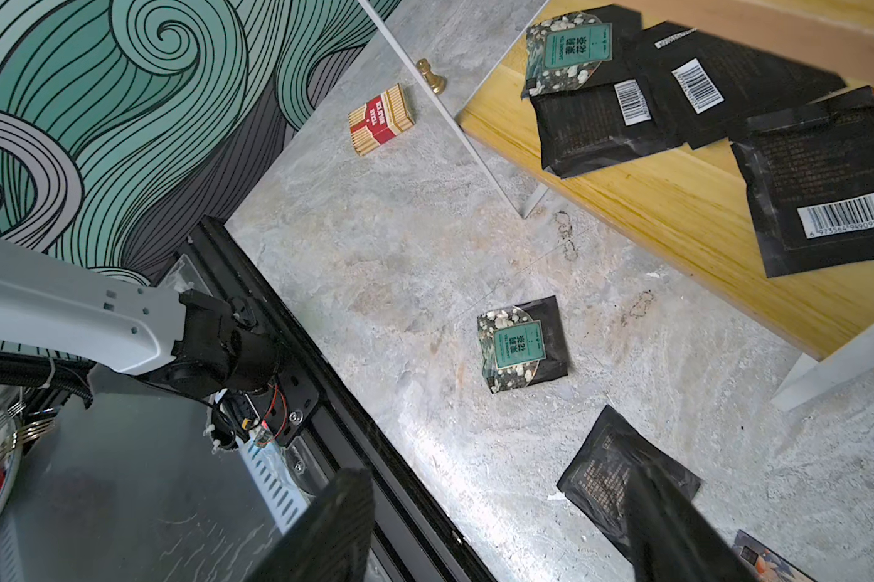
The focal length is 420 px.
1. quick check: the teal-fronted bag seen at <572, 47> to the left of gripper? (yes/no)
no
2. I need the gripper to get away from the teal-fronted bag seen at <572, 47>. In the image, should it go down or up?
down
